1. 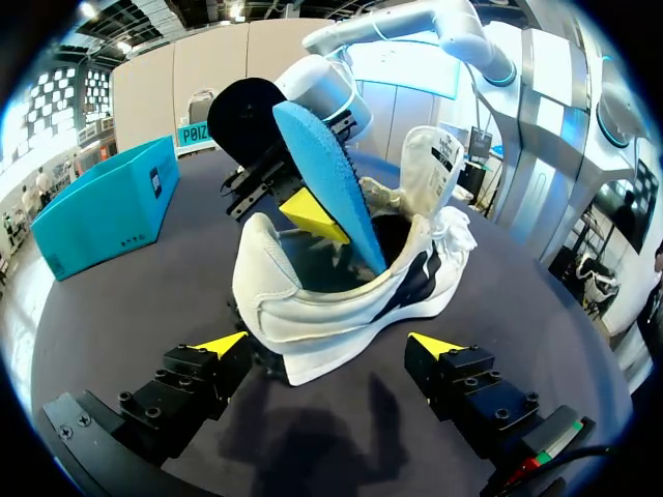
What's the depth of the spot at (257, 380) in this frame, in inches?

5.9 inches.

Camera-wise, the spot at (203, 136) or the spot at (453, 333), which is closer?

The spot at (453, 333).

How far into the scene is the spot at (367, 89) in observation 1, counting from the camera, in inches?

71.7 inches.

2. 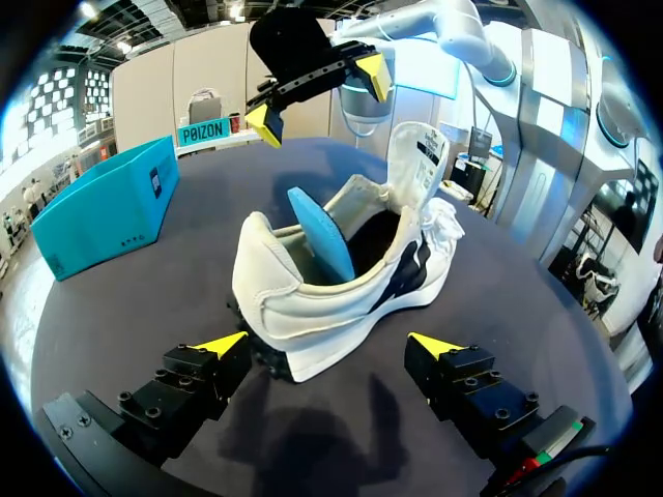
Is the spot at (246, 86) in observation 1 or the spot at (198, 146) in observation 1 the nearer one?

The spot at (246, 86) in observation 1.

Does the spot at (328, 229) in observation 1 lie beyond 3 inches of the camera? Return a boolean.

True

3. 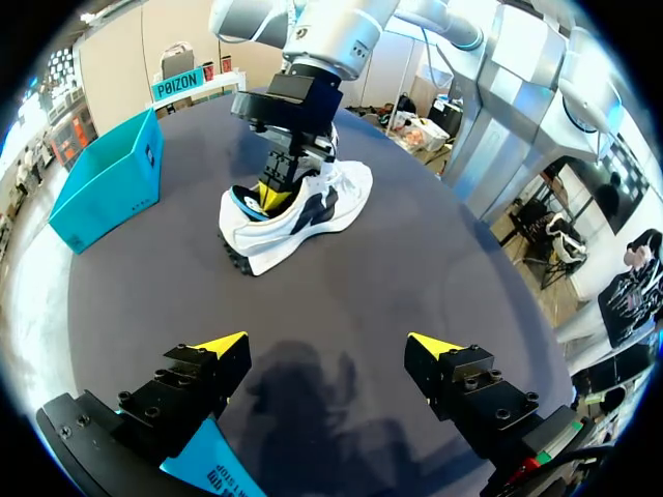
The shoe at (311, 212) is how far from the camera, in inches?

11.8 inches.

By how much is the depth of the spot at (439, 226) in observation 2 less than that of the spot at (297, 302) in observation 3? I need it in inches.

3.4 inches.

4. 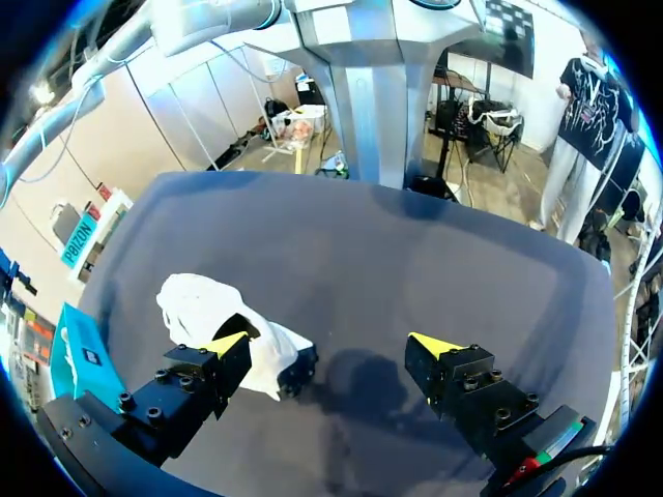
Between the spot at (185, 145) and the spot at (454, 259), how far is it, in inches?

94.2 inches.

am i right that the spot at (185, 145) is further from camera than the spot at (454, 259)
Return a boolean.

True

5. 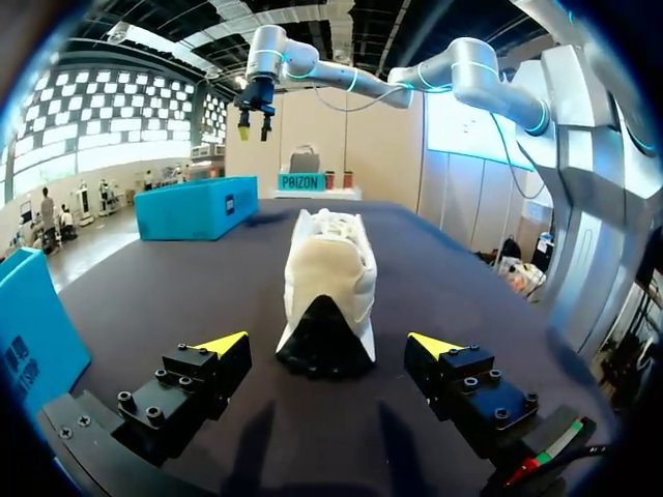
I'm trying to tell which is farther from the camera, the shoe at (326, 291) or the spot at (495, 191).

The spot at (495, 191).

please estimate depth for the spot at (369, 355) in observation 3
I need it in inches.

10.5 inches.

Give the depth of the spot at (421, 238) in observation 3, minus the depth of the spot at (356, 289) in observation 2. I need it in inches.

10.1 inches.

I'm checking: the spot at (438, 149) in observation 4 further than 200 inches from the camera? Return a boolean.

False

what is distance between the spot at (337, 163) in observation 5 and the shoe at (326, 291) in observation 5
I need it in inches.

90.8 inches.

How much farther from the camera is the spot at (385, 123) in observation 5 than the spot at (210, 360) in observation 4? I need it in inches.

72.7 inches.

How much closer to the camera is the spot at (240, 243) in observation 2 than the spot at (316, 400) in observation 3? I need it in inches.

4.6 inches.

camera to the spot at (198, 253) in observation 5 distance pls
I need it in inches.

16.4 inches.

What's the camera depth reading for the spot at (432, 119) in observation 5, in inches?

62.1 inches.

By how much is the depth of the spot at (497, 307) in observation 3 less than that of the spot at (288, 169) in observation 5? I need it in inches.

61.0 inches.

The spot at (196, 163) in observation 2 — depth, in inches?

24.6 inches.

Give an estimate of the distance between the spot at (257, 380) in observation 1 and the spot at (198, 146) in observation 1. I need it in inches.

66.5 inches.

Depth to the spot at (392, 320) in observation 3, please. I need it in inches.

11.7 inches.

